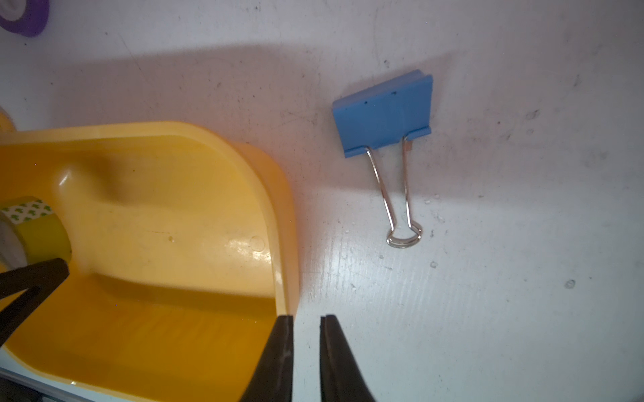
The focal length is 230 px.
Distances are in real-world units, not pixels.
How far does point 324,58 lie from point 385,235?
0.113 m

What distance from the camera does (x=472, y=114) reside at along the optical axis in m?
0.129

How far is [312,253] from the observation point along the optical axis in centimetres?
17.0

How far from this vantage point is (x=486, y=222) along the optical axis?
0.141 m

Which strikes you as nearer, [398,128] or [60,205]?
[398,128]

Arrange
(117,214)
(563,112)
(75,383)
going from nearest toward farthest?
(563,112) → (75,383) → (117,214)

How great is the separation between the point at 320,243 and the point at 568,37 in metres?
0.171

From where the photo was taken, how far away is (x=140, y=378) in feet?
0.511

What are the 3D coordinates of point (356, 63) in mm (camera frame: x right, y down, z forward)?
(25, -76, 134)

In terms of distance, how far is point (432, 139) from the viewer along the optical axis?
0.446 ft

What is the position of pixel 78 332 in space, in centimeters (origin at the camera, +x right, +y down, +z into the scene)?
(-19.9, 10.4, 19.1)

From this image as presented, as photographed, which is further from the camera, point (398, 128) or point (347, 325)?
point (347, 325)

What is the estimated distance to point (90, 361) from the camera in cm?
16.9

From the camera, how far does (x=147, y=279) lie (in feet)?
0.685

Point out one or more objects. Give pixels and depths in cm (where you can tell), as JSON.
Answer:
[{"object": "blue binder clip", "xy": [384, 114], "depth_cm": 12.3}, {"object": "tape", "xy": [38, 230]}]

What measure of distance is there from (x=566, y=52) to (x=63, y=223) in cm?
38.5

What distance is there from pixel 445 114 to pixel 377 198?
6.1 cm

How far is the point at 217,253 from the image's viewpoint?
7.29 inches
